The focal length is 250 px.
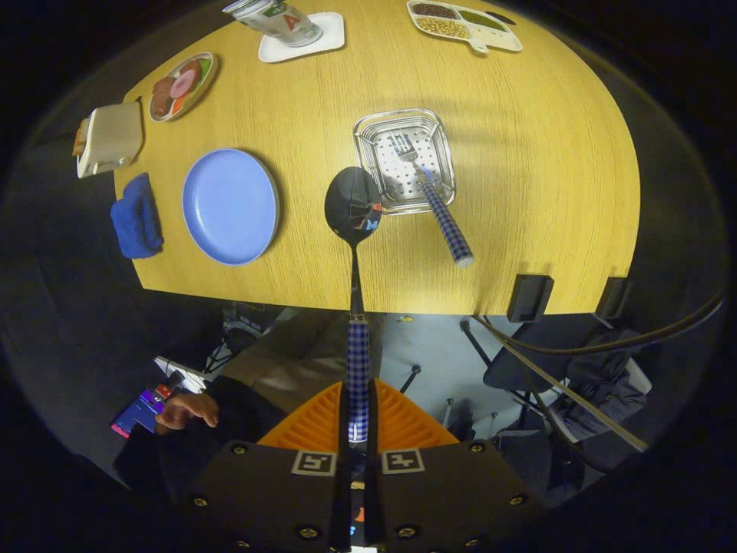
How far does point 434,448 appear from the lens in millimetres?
62

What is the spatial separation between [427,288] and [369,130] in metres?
0.25

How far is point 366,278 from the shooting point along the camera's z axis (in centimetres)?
36.2

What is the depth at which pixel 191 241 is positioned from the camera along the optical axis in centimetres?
41.2

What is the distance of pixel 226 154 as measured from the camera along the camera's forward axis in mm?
293

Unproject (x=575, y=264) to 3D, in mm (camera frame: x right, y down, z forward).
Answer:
(297, -24, 271)

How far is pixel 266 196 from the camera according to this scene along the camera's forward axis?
32.8 cm

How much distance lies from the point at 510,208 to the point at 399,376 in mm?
1403

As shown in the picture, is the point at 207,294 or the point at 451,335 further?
the point at 451,335

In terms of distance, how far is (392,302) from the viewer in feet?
1.22

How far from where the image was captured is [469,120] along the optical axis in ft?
0.73

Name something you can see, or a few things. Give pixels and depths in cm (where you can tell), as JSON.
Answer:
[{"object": "fork", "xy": [434, 200], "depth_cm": 19.0}, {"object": "spoon", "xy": [354, 230]}, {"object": "crumpled blue cloth", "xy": [136, 216]}, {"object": "wire cutlery holder", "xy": [365, 134]}, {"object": "wood-grain table", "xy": [538, 192], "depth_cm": 24.4}]

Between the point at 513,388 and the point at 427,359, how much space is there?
0.61m

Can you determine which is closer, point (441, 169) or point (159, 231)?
point (441, 169)

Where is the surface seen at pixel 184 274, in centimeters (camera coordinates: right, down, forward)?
(-41.6, -1.0, 46.3)

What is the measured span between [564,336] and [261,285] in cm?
99.5

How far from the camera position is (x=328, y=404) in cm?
10.5

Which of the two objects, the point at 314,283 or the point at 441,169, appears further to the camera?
the point at 314,283
